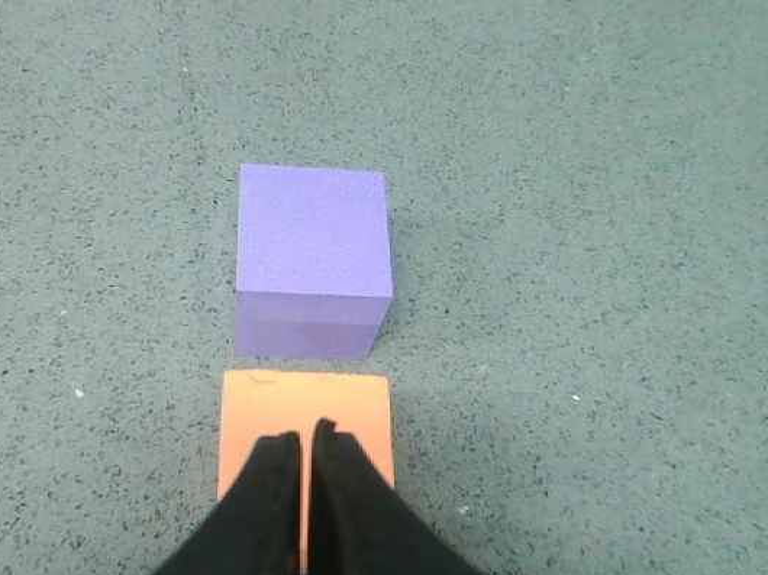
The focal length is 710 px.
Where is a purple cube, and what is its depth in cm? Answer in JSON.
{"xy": [315, 286], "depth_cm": 27.2}
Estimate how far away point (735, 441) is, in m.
0.326
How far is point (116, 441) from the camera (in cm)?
29.8
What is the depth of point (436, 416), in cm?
31.7
